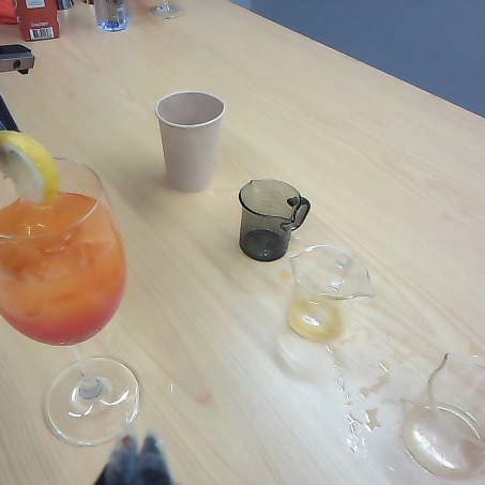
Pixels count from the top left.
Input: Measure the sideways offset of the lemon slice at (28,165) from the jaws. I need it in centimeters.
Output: It's 7.4 cm to the left.
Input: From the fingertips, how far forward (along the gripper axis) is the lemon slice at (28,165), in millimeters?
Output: Something like 171 mm.
